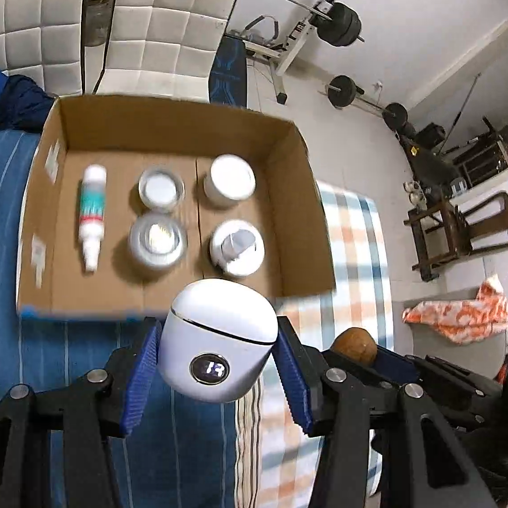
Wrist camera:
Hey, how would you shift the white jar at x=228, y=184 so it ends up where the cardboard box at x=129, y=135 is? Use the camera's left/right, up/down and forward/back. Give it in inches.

6.0 left, then 3.3 up, then 0.2 forward

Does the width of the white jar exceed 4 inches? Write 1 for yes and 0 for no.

0

